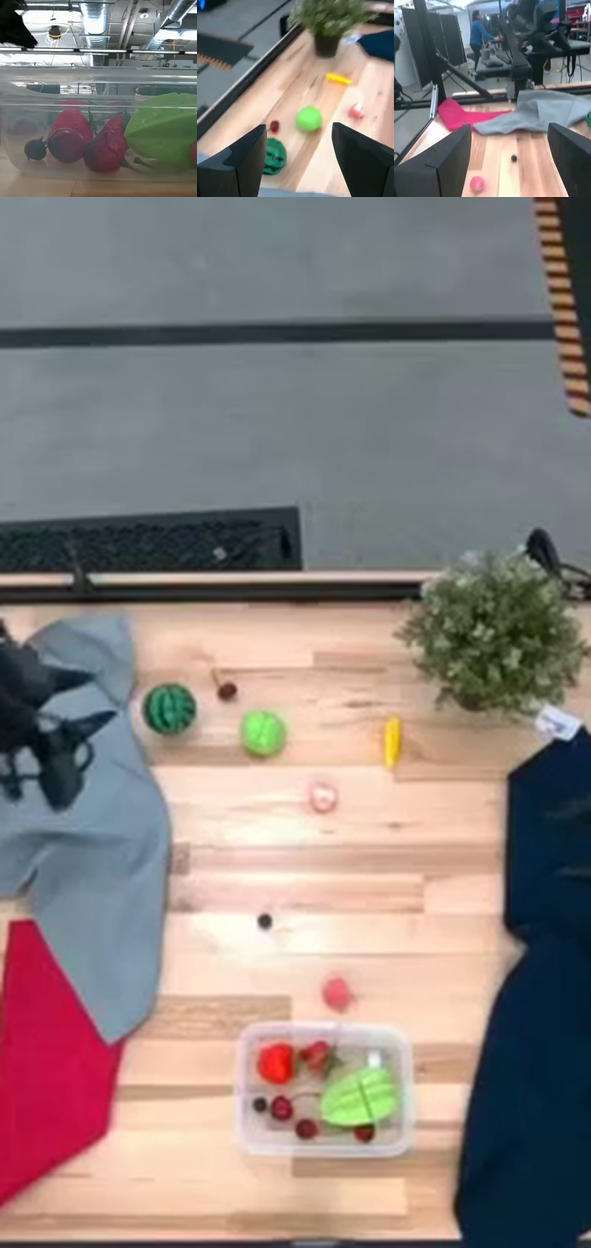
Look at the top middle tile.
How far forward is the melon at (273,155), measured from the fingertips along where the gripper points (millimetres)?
About 141 mm along the axis.

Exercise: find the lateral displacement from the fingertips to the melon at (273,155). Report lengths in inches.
From here, 1 in to the left.

